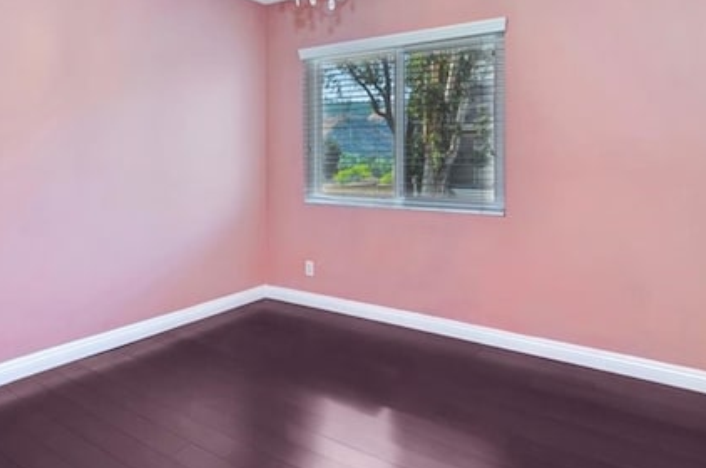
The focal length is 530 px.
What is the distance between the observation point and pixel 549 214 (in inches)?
130

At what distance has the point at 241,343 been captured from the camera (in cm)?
344

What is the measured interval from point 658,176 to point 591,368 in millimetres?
1125

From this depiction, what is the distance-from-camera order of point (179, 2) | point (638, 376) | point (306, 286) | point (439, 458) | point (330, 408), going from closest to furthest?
point (439, 458) < point (330, 408) < point (638, 376) < point (179, 2) < point (306, 286)

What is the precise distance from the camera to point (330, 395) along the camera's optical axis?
8.96 ft

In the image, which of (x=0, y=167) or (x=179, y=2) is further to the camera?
(x=179, y=2)

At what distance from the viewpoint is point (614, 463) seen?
2179 mm

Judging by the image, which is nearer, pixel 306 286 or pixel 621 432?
pixel 621 432

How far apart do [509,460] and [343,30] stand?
313cm

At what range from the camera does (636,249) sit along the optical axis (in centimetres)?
305

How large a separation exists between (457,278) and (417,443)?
1.55 m

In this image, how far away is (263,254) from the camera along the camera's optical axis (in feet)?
14.9

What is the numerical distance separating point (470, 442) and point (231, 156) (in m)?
2.80

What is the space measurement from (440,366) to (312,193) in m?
1.81

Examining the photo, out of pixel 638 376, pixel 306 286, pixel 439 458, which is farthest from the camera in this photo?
pixel 306 286

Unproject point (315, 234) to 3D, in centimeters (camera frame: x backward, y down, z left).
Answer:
(-429, 1, 31)

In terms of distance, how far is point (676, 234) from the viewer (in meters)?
2.93

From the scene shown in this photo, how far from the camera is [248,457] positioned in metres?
2.12

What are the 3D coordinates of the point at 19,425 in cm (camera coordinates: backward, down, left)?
(-229, 87, 152)

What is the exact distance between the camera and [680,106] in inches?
114

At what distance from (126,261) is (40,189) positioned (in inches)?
28.3

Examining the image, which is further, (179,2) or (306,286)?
(306,286)

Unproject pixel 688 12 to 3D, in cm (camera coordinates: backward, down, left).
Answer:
(-284, -111, -167)
